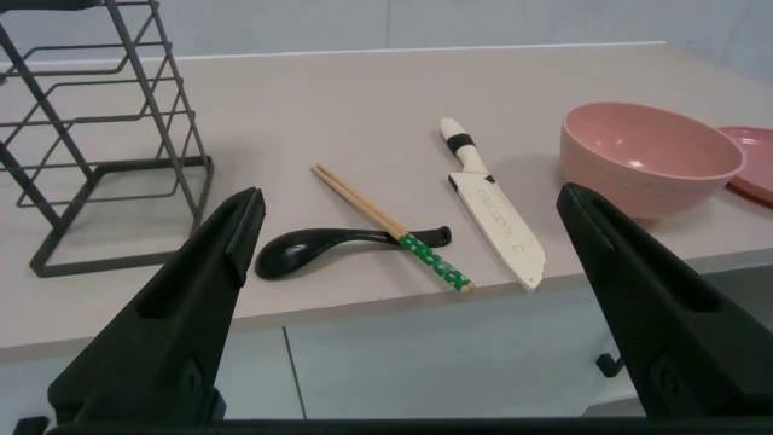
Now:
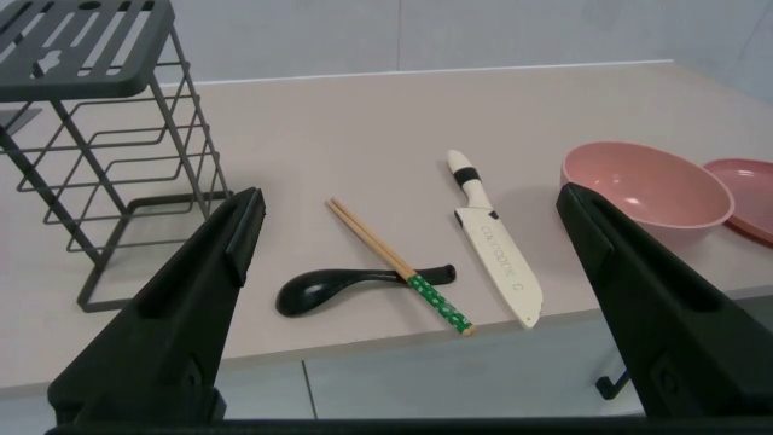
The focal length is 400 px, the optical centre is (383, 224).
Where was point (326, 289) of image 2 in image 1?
[310, 249]
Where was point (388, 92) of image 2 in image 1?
[377, 67]
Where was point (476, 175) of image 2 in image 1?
[470, 141]
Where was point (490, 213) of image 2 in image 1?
[487, 177]
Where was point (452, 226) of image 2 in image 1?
[445, 190]
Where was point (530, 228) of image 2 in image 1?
[529, 192]
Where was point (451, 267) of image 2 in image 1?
[446, 229]
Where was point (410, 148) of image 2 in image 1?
[400, 117]
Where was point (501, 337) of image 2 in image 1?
[501, 303]
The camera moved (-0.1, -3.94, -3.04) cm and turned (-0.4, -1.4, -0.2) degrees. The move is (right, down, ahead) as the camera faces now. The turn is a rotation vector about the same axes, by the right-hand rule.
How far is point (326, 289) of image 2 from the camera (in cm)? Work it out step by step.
Same point in image 1: (310, 249)
Lens distortion: small
Corrected for the turn = (310, 249) rotated by (0.4, 1.4, 0.2) degrees = (320, 246)
Disparity in y = 246 − 289 = -43 px
Pixels from centre = 246 − 224 = 22 px
Depth = (focal length × move down − pixels from centre × move ahead) ÷ disparity = (400 × (-3.94) − 22 × (-3.04)) ÷ (-43) = (-1576 − (-66.88)) ÷ (-43) = -1509.12 ÷ (-43) = 35.1 cm
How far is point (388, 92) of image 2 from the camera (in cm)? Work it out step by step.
Same point in image 1: (377, 67)
Lens distortion: small
Corrected for the turn = (377, 67) rotated by (0.4, 1.4, 0.2) degrees = (387, 64)
Disparity in y = 64 − 92 = -28 px
Pixels from centre = 64 − 224 = -160 px
Depth = (focal length × move down − pixels from centre × move ahead) ÷ disparity = (400 × (-3.94) − (-160) × (-3.04)) ÷ (-28) = (-1576 − 486.4) ÷ (-28) = -2062.4 ÷ (-28) = 73.7 cm
